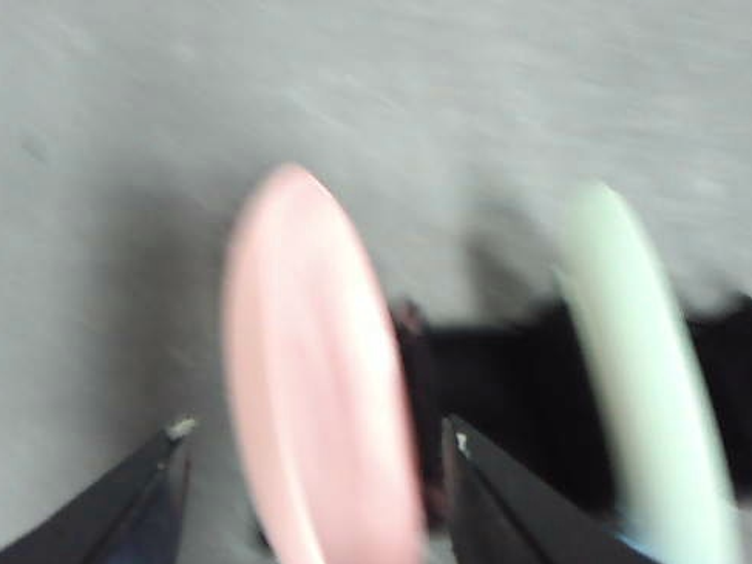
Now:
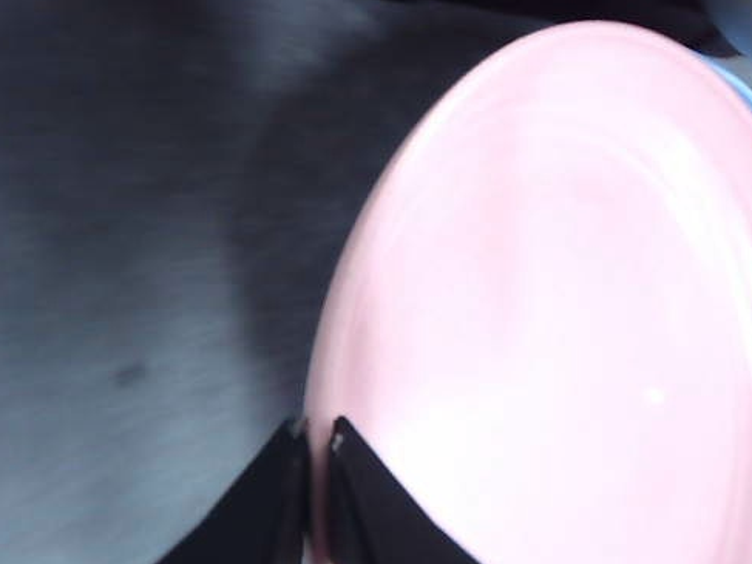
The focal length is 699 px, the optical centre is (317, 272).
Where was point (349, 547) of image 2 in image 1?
on the gripper
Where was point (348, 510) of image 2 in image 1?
on the gripper
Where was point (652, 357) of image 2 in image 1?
out of view
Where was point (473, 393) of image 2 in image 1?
out of view
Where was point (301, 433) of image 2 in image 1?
on the gripper
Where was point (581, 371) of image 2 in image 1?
out of view
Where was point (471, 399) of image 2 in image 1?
out of view
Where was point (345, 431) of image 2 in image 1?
on the gripper
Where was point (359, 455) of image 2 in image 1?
on the gripper
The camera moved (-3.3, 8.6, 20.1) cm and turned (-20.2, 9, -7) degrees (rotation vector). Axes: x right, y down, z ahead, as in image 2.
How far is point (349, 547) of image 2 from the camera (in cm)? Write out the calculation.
Same point in image 1: it moves with the camera, so can't triangulate
Depth by eye ≈ 9.1 cm
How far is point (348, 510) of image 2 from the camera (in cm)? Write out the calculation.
Same point in image 1: it moves with the camera, so can't triangulate
Depth by eye ≈ 9.2 cm
